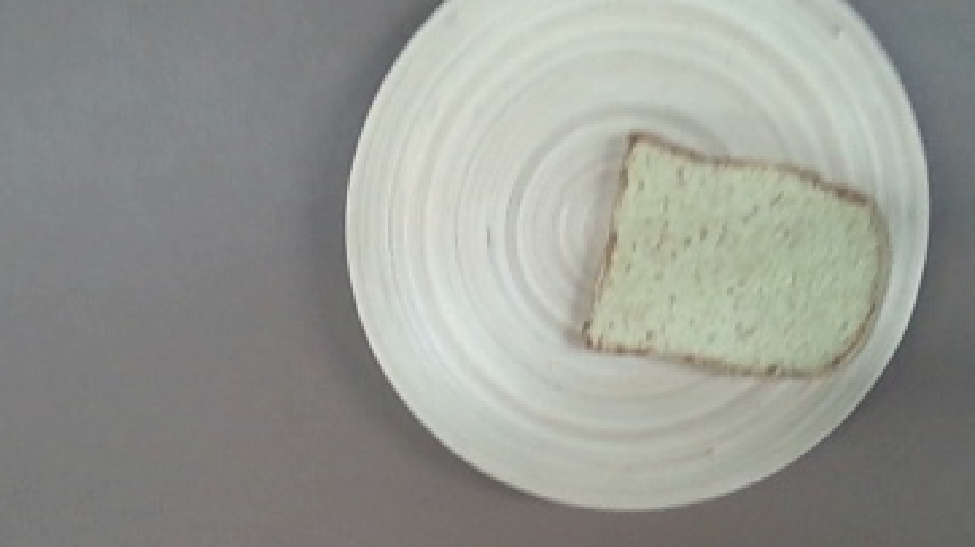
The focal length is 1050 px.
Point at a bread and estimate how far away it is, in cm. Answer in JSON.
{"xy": [747, 268], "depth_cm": 54.7}
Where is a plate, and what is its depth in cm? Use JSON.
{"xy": [688, 33], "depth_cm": 53.7}
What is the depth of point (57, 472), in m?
0.62
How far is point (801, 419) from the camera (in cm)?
56.2
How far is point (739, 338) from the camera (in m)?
0.55
